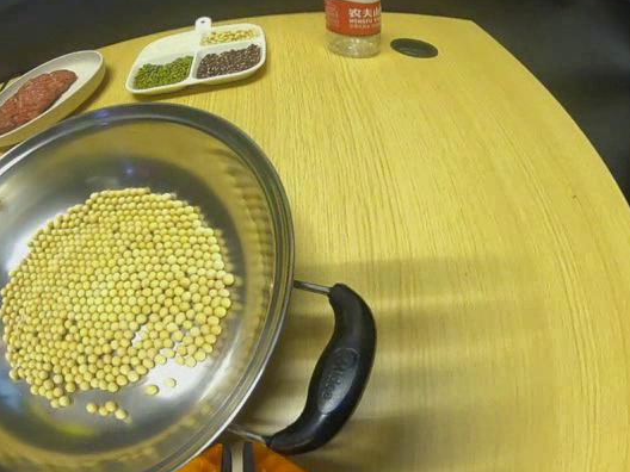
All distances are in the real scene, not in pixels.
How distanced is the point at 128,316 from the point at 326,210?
15.4 centimetres

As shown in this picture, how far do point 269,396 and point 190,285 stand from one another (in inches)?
3.44

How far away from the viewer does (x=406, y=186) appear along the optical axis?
278 mm

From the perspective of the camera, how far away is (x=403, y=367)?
0.200 metres

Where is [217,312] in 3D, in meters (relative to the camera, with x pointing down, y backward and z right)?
(0.049, -0.206, -0.054)

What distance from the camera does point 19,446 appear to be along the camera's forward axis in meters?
0.131

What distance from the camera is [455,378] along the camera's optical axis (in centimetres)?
19.5

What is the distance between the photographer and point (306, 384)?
0.642 ft

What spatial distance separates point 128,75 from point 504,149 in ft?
1.442

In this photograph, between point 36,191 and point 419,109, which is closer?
point 36,191

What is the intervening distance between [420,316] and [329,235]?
0.084 metres

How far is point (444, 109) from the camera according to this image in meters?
0.334

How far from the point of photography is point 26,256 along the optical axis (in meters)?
0.227

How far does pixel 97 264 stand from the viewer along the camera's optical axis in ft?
0.738

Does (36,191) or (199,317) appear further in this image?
(36,191)

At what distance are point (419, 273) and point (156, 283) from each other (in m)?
0.163

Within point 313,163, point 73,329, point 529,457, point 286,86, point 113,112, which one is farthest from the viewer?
point 286,86

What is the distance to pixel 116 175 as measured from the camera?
0.821 ft

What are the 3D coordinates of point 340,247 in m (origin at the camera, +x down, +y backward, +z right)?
(0.008, -0.249, 0.017)

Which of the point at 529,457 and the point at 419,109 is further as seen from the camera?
the point at 419,109

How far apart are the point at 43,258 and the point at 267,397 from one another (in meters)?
0.196

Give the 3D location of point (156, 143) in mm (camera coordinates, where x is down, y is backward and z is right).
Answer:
(-74, -235, -102)

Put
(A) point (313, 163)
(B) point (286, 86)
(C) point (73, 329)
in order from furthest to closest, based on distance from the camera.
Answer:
(B) point (286, 86) > (A) point (313, 163) > (C) point (73, 329)
